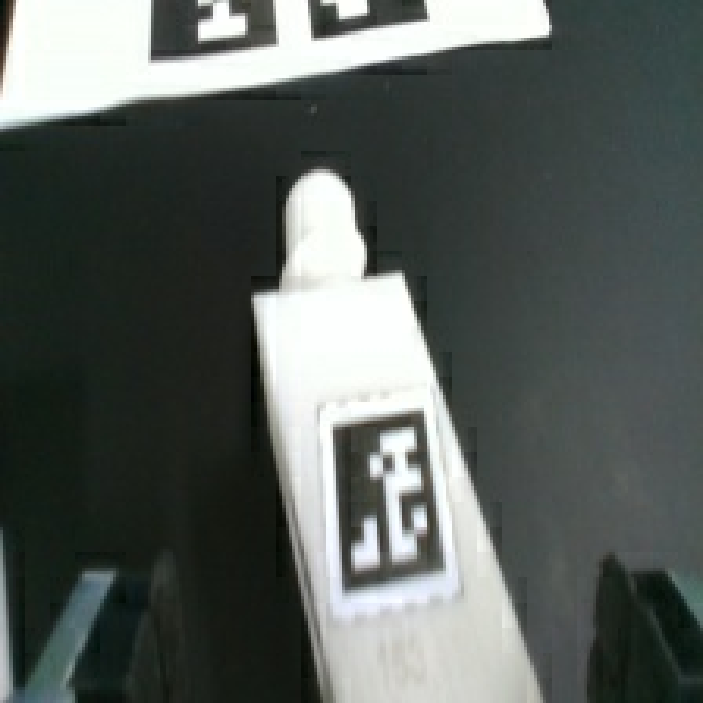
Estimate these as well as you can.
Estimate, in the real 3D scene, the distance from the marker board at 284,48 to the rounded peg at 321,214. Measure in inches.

3.0 in

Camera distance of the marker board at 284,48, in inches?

7.7 in

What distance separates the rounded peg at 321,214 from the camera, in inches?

5.4 in

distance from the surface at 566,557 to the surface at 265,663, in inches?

3.2 in

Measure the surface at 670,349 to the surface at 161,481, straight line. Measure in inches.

6.1 in

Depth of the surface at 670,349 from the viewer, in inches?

6.2 in

